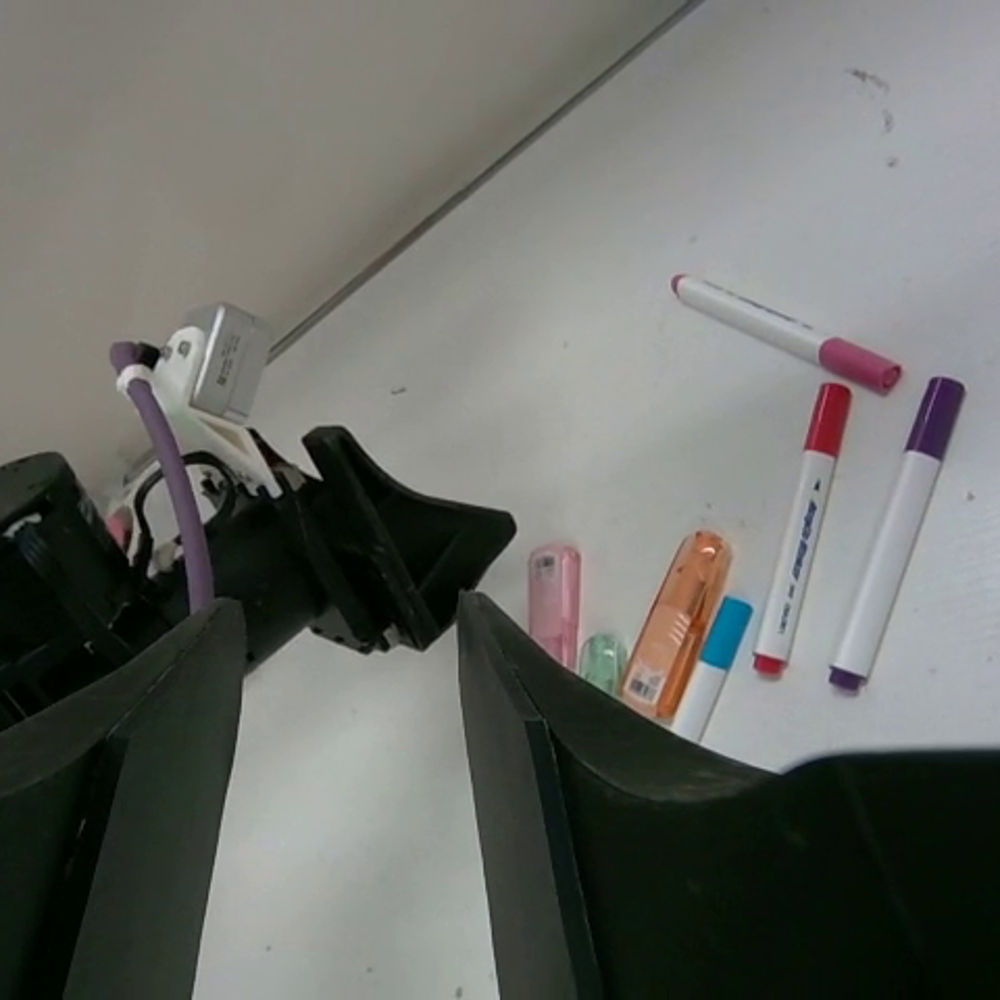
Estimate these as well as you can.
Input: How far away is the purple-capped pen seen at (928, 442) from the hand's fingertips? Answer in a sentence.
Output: That's about 10.5in.
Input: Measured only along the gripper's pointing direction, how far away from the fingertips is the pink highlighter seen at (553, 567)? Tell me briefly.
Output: Still 6.6in.
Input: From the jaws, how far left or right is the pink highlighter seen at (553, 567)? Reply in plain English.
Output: 3.8in right to line up with the pink highlighter seen at (553, 567).
